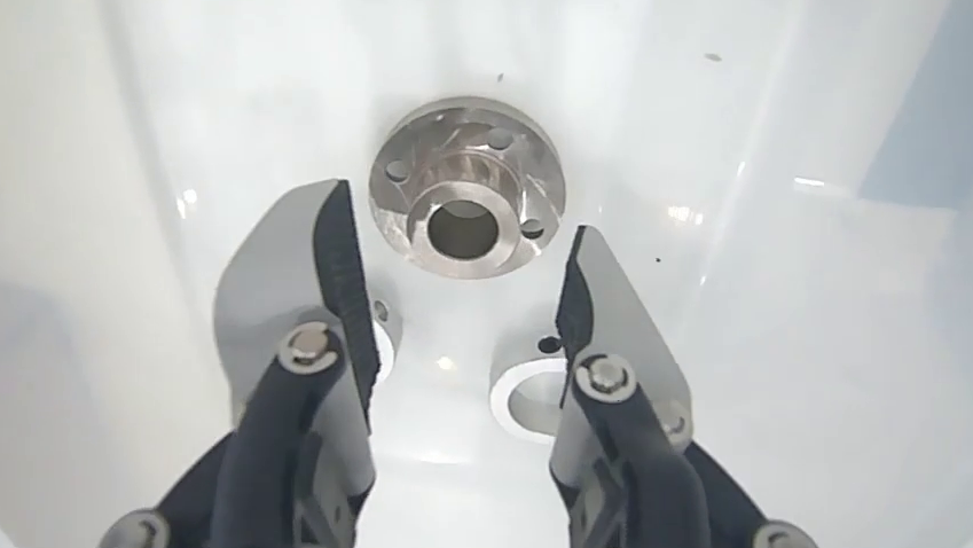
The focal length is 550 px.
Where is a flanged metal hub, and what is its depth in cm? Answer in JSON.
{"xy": [467, 193], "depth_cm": 13.7}
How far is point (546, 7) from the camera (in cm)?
13.3
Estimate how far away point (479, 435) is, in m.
0.22
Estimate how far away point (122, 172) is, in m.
0.17
